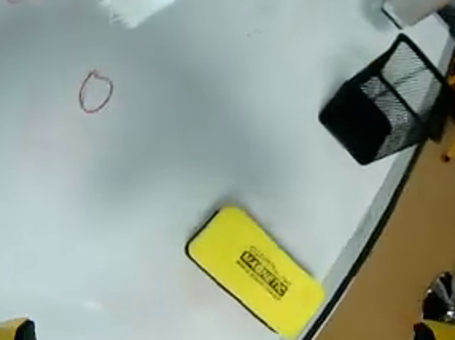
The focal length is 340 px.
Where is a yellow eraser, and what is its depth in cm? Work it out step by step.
Position in the image: (239, 255)
Edge pixels: (235, 296), (280, 249)
Apparent size = √((280 − 235)² + (296 − 249)²) = 65 px
Real size ≈ 4.8 cm
Distance from the camera = focal length × real size / apparent size = 340 × 4.8 / 65 = 25.1 cm
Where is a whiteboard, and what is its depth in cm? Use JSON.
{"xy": [115, 67], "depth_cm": 26.9}
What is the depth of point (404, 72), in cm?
26.6
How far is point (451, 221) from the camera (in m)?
1.41
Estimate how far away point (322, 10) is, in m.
0.36
